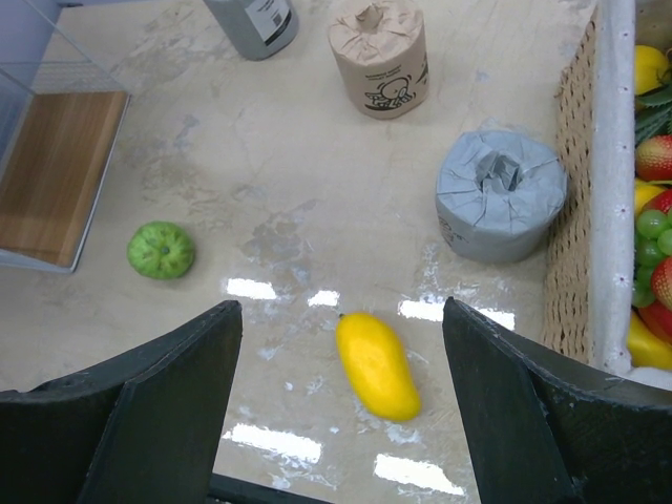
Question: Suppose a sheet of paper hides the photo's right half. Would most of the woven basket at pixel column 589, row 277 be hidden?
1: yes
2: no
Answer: 1: yes

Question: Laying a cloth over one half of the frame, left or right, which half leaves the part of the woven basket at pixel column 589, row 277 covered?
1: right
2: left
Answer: 1: right

